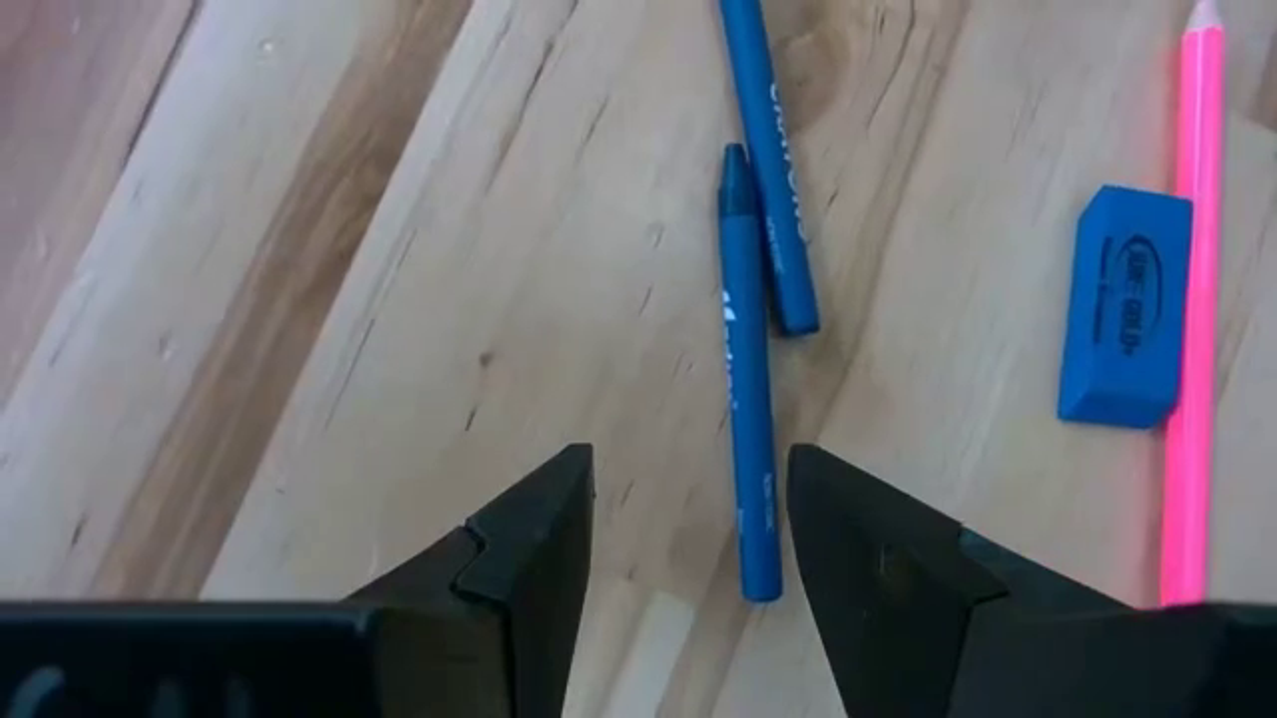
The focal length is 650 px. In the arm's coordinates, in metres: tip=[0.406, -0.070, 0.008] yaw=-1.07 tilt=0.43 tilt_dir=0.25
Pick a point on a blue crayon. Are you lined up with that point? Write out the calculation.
Blue crayon: at (739, 202)
Going straight down, the gripper lands at: (681, 467)
Error right in the image ≈ 0.010 m
Error up in the image ≈ 0.052 m
Image right, in the arm's axes = (cos(yaw), sin(yaw)) = (cos(-1.07), sin(-1.07)) = (0.480, -0.877)
Image up, in the arm's axes = (-sin(yaw), cos(yaw)) = (0.877, 0.480)
Move = error right × image right + error up × image up = 0.010 × (0.480, -0.877) + 0.052 × (0.877, 0.480) = (0.050, 0.016) m
New position = tip + move = (0.406, -0.070) + (0.050, 0.016) = (0.456, -0.054) m
Distance to move = √(0.050² + 0.016²) = 0.052 m
Lined up (within 0.02 m)? 0.052 ≥ 0.02, so no
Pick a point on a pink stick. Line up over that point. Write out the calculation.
Pink stick: at (1186, 501)
Going straight down, the gripper lands at: (681, 467)
Error right in the image ≈ 0.108 m
Error up in the image ≈ -0.008 m
Image right, in the arm's axes = (cos(yaw), sin(yaw)) = (cos(-1.07), sin(-1.07)) = (0.480, -0.877)
Image up, in the arm's axes = (-sin(yaw), cos(yaw)) = (0.877, 0.480)
Move = error right × image right + error up × image up = 0.108 × (0.480, -0.877) + (-0.008) × (0.877, 0.480) = (0.045, -0.099) m
New position = tip + move = (0.406, -0.070) + (0.045, -0.099) = (0.451, -0.169) m
Distance to move = √(0.045² + (-0.099)²) = 0.109 m
Lined up to begin with (within 0.02 m)? 0.109 ≥ 0.02, so no
